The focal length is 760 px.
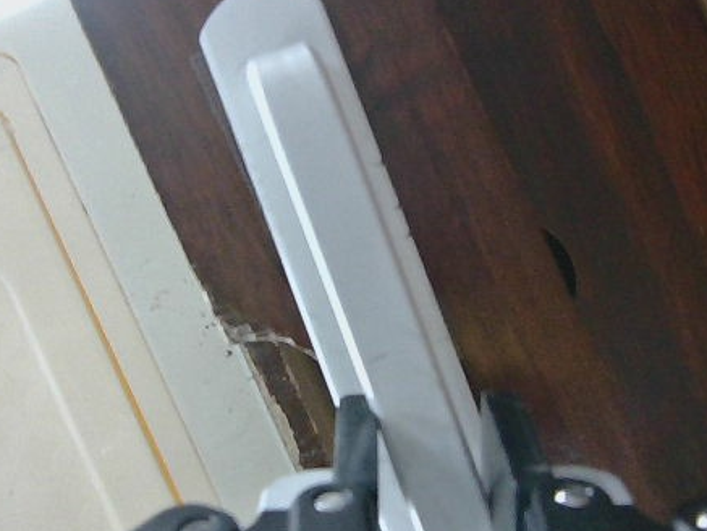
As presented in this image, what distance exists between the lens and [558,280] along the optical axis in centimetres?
18.4

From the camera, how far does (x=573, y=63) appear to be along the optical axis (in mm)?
252

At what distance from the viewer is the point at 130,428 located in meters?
0.255

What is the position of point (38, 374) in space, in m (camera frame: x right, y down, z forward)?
(-0.104, 0.036, 0.256)

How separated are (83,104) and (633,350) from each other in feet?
0.661

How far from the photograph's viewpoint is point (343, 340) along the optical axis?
16.3 cm

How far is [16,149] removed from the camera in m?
0.254

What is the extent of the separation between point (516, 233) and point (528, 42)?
0.322 feet

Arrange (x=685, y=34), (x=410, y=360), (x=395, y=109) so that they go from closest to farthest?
(x=410, y=360)
(x=395, y=109)
(x=685, y=34)

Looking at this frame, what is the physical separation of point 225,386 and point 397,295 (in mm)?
118

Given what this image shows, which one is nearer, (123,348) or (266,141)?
(266,141)

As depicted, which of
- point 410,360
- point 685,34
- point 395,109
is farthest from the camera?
point 685,34

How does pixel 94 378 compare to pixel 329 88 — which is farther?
pixel 94 378

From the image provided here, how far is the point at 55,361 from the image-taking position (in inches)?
10.05

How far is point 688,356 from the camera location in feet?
0.833

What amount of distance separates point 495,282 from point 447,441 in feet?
0.150

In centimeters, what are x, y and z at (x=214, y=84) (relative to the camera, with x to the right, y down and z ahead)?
(-3.2, -4.2, 17.4)

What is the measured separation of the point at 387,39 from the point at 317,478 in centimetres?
10.3

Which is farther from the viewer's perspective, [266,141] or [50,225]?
[50,225]

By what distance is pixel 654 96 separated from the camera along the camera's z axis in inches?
9.96

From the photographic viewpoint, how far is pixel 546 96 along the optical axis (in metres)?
0.252

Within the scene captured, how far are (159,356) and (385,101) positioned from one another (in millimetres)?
124

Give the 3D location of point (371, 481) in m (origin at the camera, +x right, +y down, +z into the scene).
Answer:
(0.003, 0.034, 0.119)
